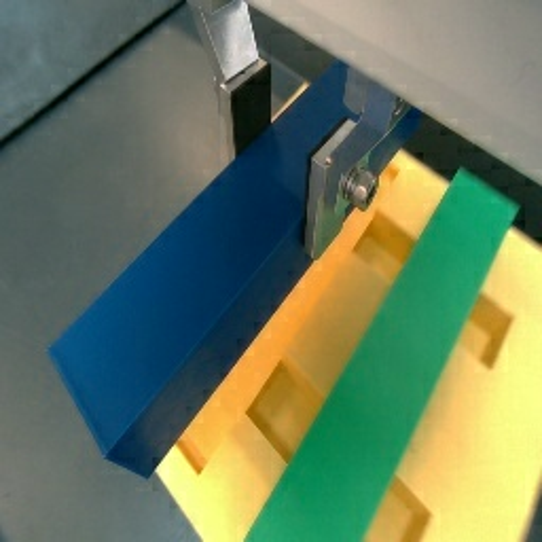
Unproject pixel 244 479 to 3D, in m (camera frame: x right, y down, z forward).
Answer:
(-0.010, 0.080, 0.167)

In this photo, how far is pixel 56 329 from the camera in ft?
0.85

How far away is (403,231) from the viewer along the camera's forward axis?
0.22 metres

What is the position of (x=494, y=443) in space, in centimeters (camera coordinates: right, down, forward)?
(11.9, 6.7, 17.0)

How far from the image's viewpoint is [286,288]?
0.16 m

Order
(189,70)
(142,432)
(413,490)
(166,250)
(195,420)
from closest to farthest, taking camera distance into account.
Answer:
(142,432), (166,250), (413,490), (195,420), (189,70)

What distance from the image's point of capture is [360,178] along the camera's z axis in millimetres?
124

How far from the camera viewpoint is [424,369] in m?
0.16

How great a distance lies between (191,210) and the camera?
0.14m

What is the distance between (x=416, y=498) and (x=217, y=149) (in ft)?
0.89

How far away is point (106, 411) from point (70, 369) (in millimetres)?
19

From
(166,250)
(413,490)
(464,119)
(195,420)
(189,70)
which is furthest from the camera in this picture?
(189,70)

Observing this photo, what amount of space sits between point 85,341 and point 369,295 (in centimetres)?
15.5

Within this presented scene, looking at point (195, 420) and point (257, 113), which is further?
point (195, 420)

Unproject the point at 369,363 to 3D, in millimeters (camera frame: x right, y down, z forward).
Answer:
(51, 34, 161)

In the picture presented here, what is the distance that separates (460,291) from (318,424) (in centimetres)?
9.4

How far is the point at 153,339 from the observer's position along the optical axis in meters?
0.12

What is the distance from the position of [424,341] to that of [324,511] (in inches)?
3.07

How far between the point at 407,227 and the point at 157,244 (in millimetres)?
166

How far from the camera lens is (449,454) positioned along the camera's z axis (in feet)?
0.55

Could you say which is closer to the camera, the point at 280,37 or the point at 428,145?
the point at 428,145

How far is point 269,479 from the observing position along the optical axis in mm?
166

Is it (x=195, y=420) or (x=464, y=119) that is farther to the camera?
(x=195, y=420)
